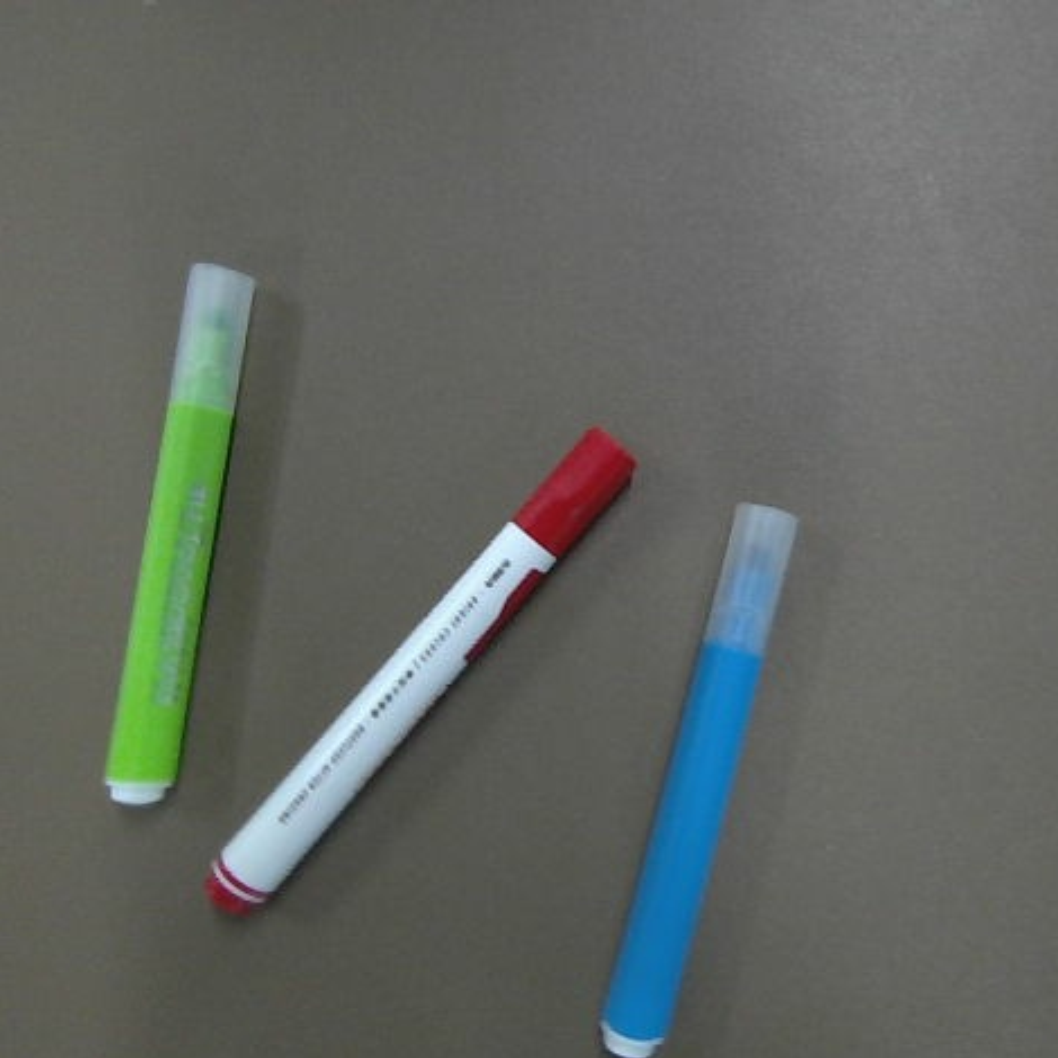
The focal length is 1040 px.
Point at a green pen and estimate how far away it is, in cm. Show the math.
Location: (149, 725)
Edge pixels: (135, 805), (225, 268)
Apparent span = sqrt((225 - 135)^2 + (805 - 268)^2) = 544 px
Physical span ≈ 13.3 cm
Distance from the camera = focal length * physical span / apparent span = 1040 * 13.3 / 544 = 25.4 cm
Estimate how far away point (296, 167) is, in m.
0.27
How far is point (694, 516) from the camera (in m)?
0.26
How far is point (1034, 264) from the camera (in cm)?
26.6
